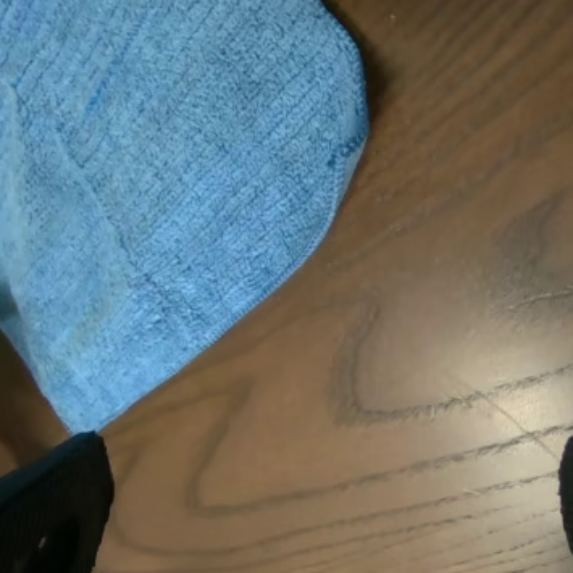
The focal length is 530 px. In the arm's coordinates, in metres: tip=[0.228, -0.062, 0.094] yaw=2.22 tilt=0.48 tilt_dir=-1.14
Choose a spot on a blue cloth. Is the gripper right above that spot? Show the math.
Blue cloth: at (118, 129)
Spot straight below the gripper: (464, 294)
Error right in the image ≈ -0.158 m
Error up in the image ≈ 0.051 m
Image right, in the arm's axes = (cos(yaw), sin(yaw)) = (cos(2.22), sin(2.22)) = (-0.605, 0.797)
Image up, in the arm's axes = (-sin(yaw), cos(yaw)) = (-0.797, -0.605)
Move = error right × image right + error up × image up = -0.158 × (-0.605, 0.797) + 0.051 × (-0.797, -0.605) = (0.055, -0.157) m
New position = tip + move = (0.228, -0.062) + (0.055, -0.157) = (0.283, -0.219) m
Distance to move = √(0.055² + (-0.157)²) = 0.166 m
Lined up (within 0.02 m)? 0.166 ≥ 0.02, so no
